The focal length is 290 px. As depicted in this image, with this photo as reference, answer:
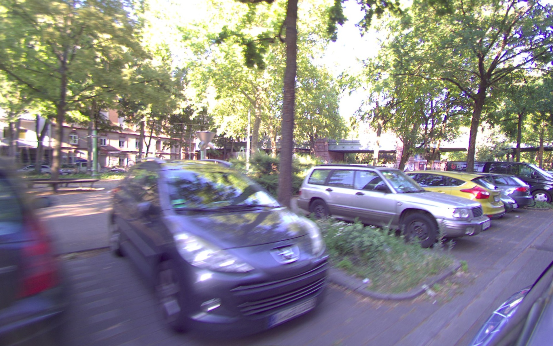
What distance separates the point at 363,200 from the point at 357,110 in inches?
825

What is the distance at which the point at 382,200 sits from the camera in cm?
616

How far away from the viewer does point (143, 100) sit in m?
12.8

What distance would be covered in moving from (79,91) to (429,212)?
41.2ft

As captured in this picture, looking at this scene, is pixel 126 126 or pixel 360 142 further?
pixel 360 142

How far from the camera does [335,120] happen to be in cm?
3436

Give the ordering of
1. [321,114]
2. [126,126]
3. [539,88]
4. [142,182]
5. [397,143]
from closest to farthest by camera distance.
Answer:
[142,182] → [539,88] → [321,114] → [126,126] → [397,143]

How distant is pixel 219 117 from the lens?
138 feet

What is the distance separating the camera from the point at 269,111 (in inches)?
1311

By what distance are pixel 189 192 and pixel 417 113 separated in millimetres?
25925

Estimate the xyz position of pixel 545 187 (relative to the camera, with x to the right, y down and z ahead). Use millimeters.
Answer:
(12692, 783, 13299)

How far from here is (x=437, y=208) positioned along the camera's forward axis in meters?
5.35

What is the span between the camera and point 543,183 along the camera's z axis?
1314 centimetres

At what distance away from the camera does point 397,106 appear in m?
21.5

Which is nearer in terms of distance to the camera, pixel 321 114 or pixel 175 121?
pixel 321 114

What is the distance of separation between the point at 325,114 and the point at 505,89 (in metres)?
14.9

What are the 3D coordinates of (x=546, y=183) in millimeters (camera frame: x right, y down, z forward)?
(12459, 601, 13006)

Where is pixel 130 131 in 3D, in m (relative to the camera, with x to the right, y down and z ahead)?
(-24.42, -6.27, 48.86)

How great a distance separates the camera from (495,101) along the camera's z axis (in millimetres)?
22041

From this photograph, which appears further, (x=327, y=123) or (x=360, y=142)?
(x=360, y=142)

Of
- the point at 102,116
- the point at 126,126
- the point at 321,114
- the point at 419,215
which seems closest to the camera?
the point at 419,215

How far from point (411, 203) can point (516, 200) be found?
5.87 meters

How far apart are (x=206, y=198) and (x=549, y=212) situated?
1269 cm
